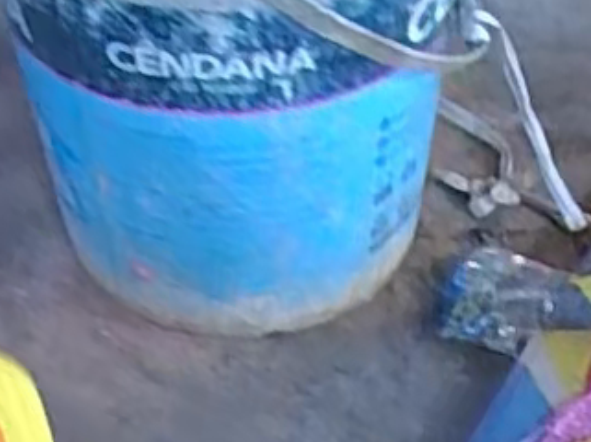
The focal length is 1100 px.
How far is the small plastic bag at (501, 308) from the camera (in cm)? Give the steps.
Edge pixels: (435, 303), (553, 303)
Physical span ≈ 8.4 cm
Span in the image = 553 − 435 = 118 px
Depth = focal length × physical span ÷ span in the image = 1100 × 8.4 ÷ 118 = 78.3 cm
